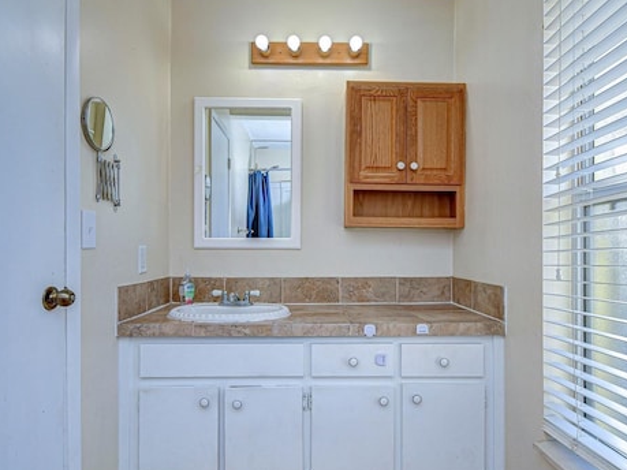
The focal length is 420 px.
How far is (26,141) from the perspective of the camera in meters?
1.18

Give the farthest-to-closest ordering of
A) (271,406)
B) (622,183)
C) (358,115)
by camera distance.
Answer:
1. (358,115)
2. (271,406)
3. (622,183)

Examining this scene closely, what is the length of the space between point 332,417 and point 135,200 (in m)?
1.25

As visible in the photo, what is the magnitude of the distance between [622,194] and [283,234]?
1549mm

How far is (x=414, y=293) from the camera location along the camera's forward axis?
226cm

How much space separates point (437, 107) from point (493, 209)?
25.8 inches

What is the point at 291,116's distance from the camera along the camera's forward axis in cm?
226

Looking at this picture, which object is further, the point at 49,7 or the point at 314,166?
the point at 314,166

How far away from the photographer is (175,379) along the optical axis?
1.74 m

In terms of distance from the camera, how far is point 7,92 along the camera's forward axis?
110cm

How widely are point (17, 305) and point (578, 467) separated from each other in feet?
5.37

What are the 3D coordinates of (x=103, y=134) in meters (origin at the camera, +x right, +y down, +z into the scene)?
(-0.75, -0.36, 1.55)

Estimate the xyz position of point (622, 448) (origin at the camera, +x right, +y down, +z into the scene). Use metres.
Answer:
(0.81, 0.56, 1.06)

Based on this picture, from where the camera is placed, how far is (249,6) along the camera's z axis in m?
2.30

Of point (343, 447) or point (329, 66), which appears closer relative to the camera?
point (343, 447)

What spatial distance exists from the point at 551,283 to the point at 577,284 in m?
0.08

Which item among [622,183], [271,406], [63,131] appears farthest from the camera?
[271,406]

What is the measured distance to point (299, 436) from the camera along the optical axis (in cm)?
172

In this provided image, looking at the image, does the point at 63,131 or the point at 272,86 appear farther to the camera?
the point at 272,86

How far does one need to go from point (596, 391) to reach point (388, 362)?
2.41 feet

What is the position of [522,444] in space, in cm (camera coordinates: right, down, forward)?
(79, 79, 155)

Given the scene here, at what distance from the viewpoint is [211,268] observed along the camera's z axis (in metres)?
2.29

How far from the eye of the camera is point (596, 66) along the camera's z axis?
1.13 m
